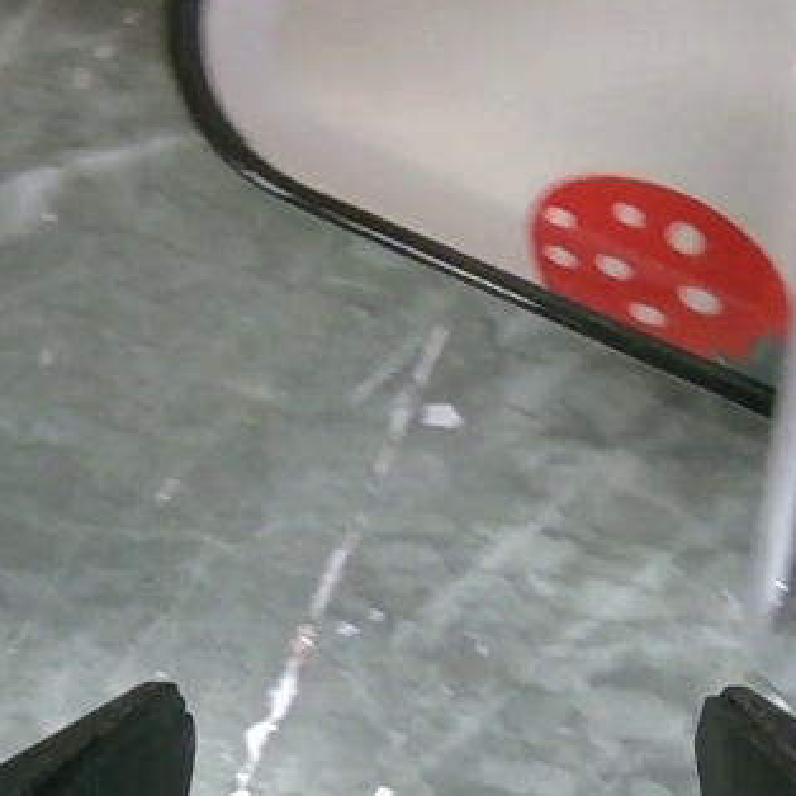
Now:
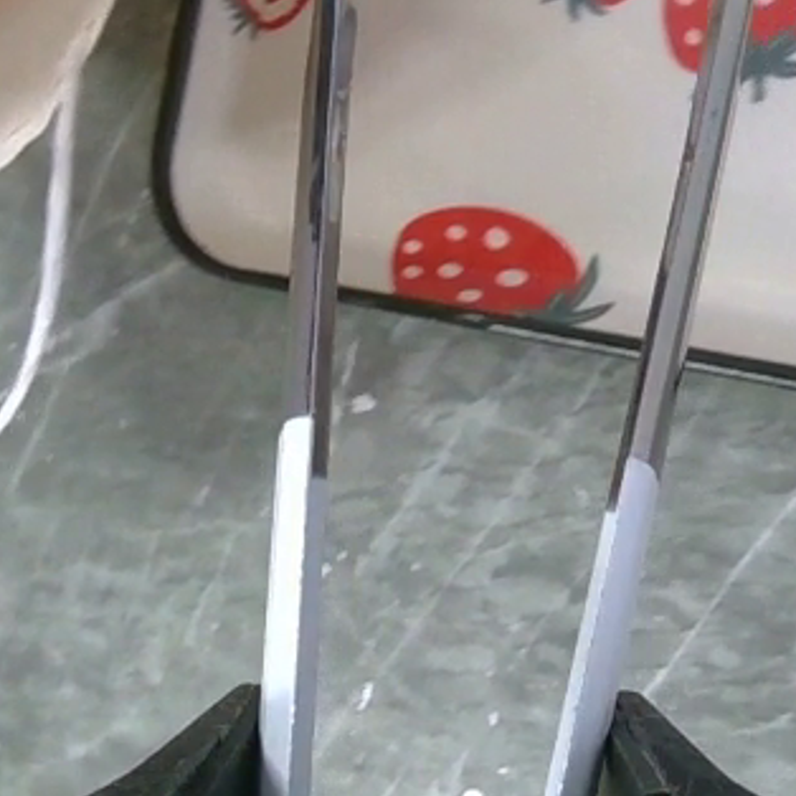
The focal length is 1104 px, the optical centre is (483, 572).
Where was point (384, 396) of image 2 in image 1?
[474, 413]
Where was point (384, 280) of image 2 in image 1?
[511, 253]
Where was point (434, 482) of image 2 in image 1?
[529, 545]
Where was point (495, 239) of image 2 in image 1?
[684, 240]
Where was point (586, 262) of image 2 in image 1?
out of view
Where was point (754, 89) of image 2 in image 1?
out of view
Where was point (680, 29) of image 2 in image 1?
out of view
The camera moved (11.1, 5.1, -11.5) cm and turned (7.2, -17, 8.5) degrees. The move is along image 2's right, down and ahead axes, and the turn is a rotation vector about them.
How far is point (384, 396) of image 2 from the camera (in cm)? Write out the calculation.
Match in image 1: (474, 413)
Lens distortion: small
With the camera's turn undone = (474, 413) rotated by (-7.2, 17, -8.5) degrees = (794, 528)
Parallax in x = 794 - 384 = 410 px
Pixels from centre = 794 - 483 = 311 px
Depth = (focal length · move right - pixels from centre · move ahead) / parallax = (1104 · 11.1 - 311 · (-11.5)) / 410 = (12254.4 - (-3576.5)) / 410 = 15830.9 / 410 = 38.6 cm
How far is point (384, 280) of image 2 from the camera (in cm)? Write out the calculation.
Match in image 1: (511, 253)
Lens distortion: small
With the camera's turn undone = (511, 253) rotated by (-7.2, 17, -8.5) degrees = (805, 363)
Parallax in x = 805 - 384 = 421 px
Pixels from centre = 805 - 483 = 322 px
Depth = (focal length · move right - pixels from centre · move ahead) / parallax = (1104 · 11.1 - 322 · (-11.5)) / 421 = (12254.4 - (-3703)) / 421 = 15957.4 / 421 = 37.9 cm
